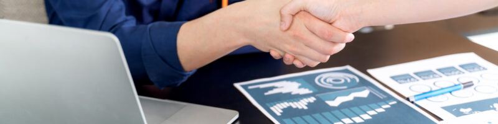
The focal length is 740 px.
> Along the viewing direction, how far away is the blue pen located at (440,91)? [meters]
Around 1.403 meters.
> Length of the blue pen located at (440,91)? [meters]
Around 0.130 meters.
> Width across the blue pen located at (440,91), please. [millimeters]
Around 11 millimeters.
